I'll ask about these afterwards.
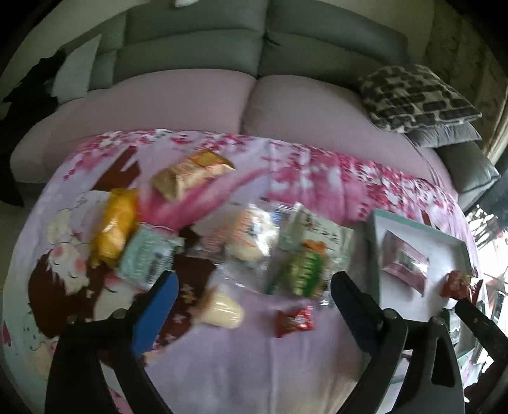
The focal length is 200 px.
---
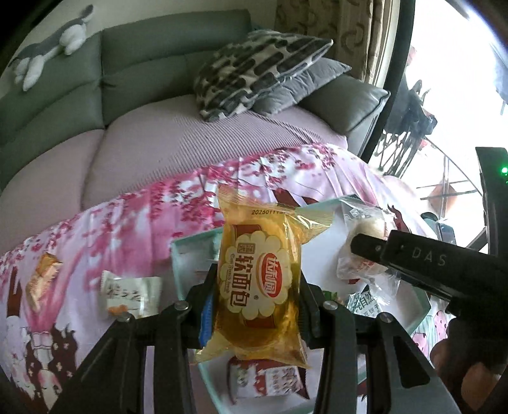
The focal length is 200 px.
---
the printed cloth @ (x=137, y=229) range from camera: 25.2 centimeters.
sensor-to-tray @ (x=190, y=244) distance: 23.1 centimeters.
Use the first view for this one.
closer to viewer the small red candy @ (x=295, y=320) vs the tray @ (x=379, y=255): The small red candy.
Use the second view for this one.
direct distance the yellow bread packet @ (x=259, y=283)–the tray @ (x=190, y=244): 16.4 centimeters.
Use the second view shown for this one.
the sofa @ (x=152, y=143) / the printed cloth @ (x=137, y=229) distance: 25.4 centimeters.
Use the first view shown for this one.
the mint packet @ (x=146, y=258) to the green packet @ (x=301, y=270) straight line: 15.7 centimeters.
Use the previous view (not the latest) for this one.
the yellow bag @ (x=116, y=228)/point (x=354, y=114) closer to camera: The yellow bag @ (x=116, y=228).
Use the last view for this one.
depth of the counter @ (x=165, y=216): 27.1 centimeters.
